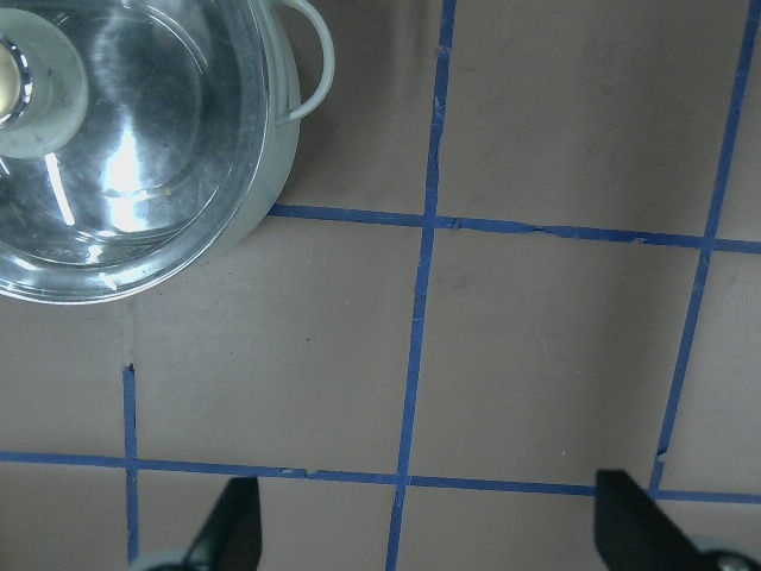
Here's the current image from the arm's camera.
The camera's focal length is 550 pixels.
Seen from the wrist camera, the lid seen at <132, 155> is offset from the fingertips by 187 mm to the left.
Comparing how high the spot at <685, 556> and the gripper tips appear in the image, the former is lower.
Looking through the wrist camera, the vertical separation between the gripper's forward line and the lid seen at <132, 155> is 123 mm up.
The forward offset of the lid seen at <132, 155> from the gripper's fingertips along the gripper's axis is 240 mm.
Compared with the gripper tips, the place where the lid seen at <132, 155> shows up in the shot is higher.
